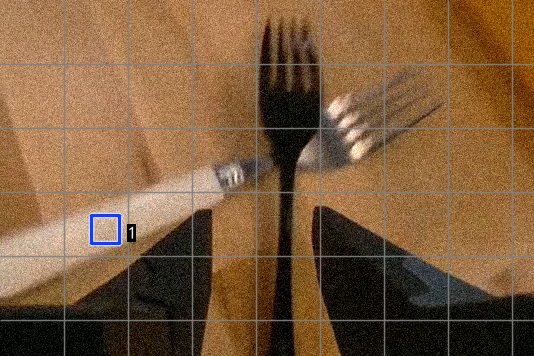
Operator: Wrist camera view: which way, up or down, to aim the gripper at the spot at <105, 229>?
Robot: Down.
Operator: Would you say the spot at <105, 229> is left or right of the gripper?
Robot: Left.
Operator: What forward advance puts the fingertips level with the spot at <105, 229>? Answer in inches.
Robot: 0.5 inches.
